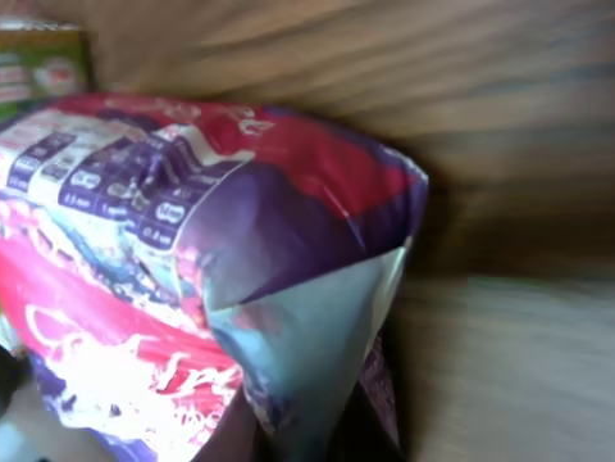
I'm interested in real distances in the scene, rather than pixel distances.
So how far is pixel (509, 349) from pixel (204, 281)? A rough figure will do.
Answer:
Roughly 3 inches.
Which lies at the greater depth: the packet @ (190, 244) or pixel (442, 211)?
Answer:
Pixel (442, 211).
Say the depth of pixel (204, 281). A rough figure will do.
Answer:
Roughly 3 inches.
